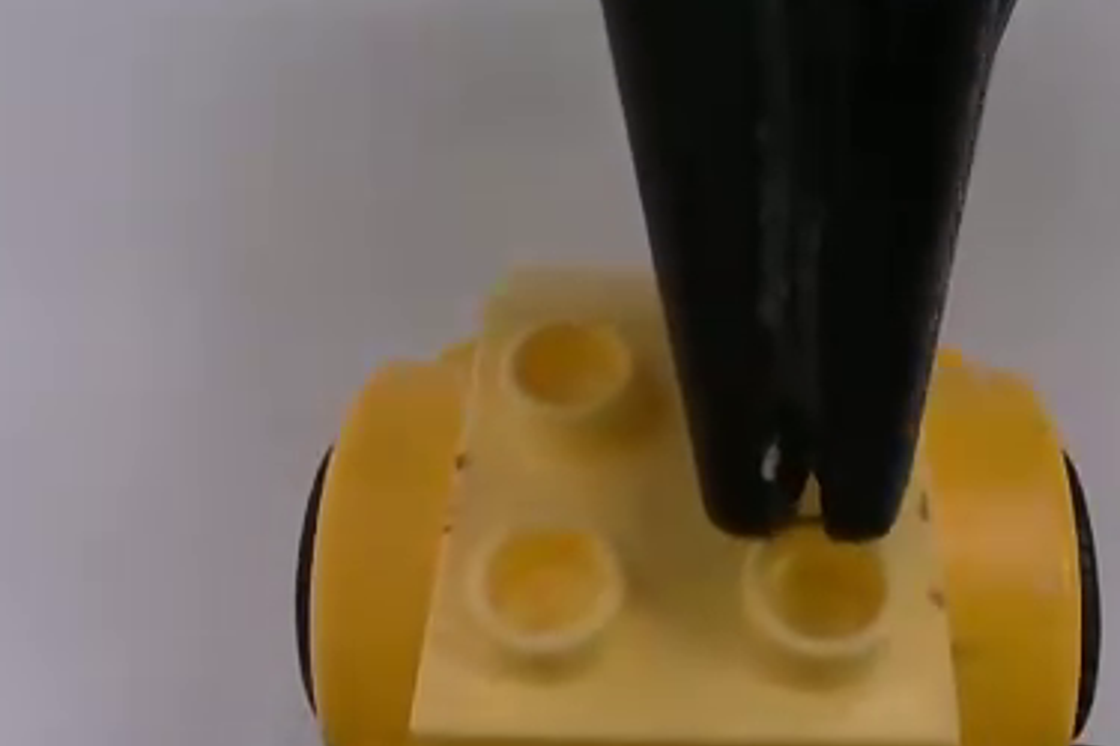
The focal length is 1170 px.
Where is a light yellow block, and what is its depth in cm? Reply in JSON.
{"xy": [607, 690], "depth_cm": 6.7}
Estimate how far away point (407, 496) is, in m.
0.08
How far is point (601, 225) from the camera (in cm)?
14.2
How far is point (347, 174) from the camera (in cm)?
14.8
